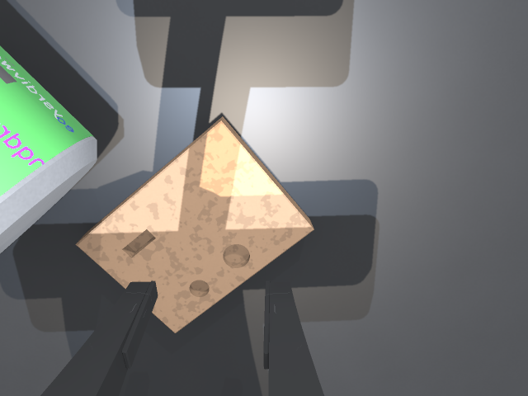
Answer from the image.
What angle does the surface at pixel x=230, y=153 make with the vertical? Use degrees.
90
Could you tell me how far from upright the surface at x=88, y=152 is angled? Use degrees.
4
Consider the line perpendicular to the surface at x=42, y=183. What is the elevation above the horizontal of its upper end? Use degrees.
20
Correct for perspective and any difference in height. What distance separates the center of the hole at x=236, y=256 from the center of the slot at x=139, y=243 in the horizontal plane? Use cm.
3
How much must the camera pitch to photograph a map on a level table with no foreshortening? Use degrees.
20
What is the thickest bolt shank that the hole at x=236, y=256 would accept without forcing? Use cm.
1
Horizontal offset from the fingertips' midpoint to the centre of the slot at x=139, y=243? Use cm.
3
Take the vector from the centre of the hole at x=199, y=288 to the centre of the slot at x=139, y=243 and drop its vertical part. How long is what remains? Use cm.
3
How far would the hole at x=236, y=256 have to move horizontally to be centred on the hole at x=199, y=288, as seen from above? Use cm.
2
